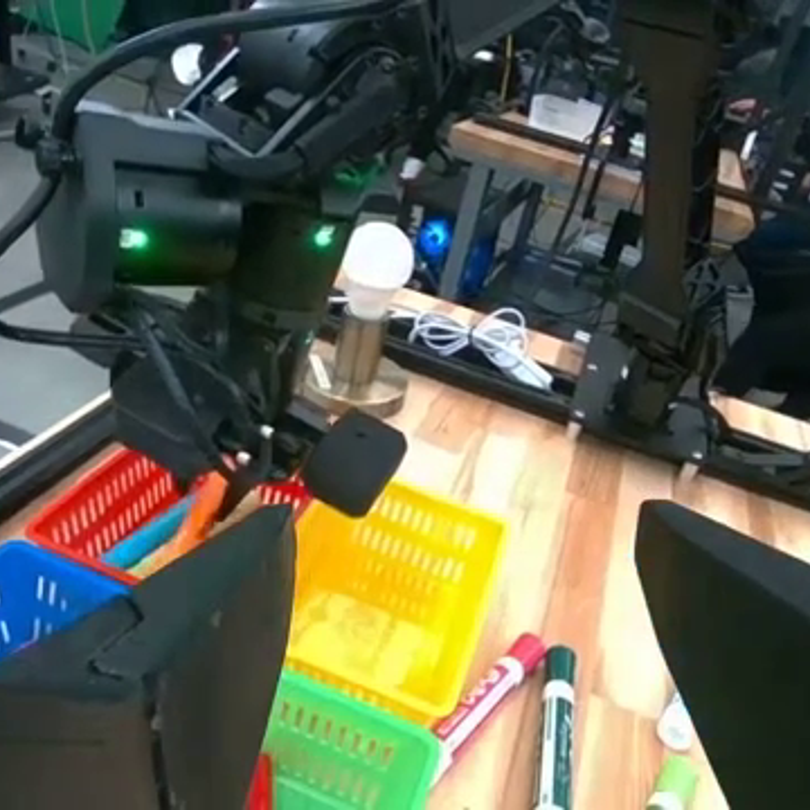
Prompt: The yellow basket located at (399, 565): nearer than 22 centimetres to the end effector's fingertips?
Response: No

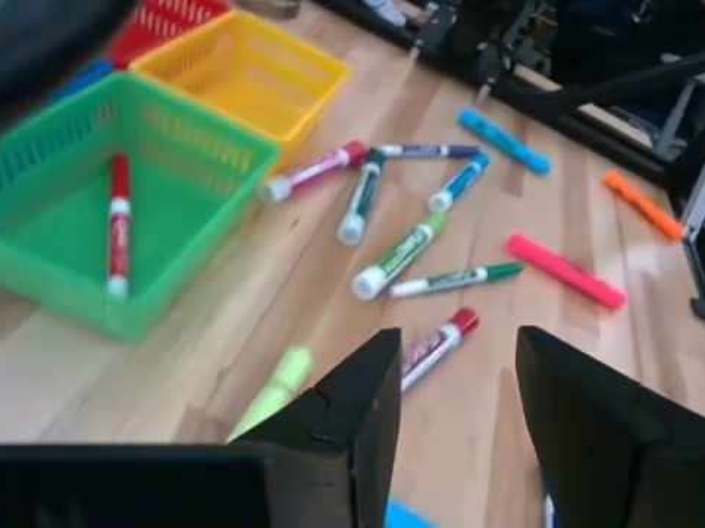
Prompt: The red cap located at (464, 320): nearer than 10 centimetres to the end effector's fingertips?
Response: No

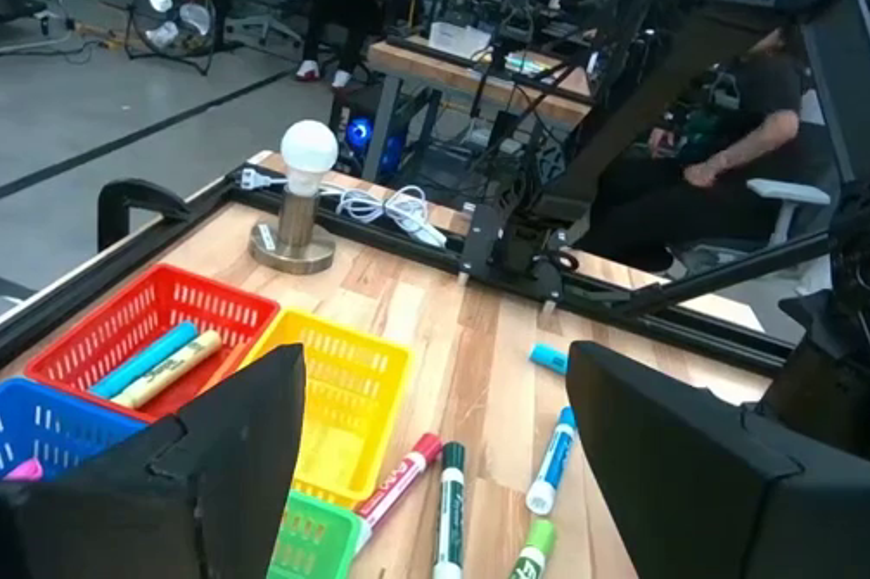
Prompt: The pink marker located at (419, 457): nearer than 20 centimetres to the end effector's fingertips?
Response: No

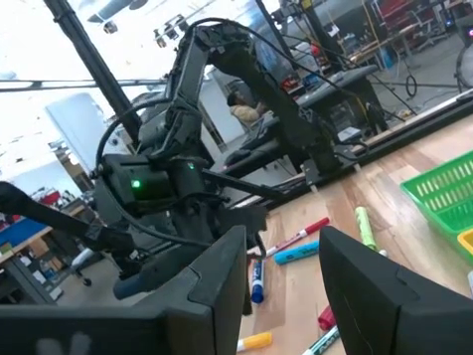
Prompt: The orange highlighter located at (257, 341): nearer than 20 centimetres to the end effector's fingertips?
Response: No

